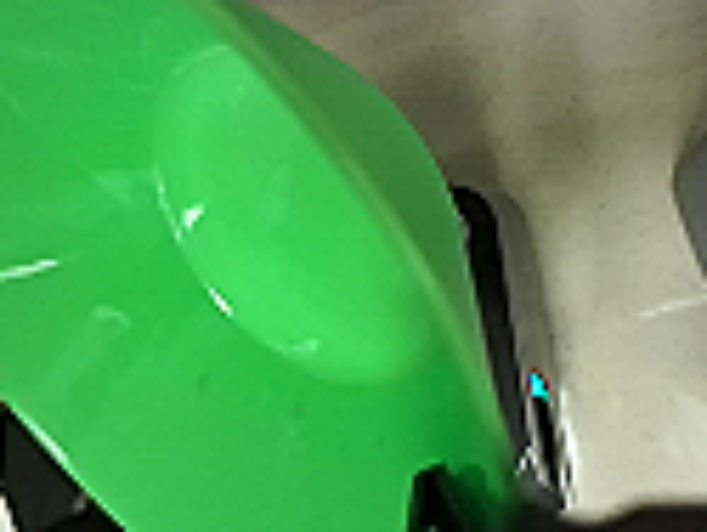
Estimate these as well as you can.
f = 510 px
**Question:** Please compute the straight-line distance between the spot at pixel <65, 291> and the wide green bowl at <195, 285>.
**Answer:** 5.0cm

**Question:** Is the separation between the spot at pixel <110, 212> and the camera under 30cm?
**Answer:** yep

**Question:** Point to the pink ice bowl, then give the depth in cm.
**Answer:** not in the image

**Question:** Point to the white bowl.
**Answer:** can't see any white bowl

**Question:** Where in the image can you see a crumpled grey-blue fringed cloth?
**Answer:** not visible

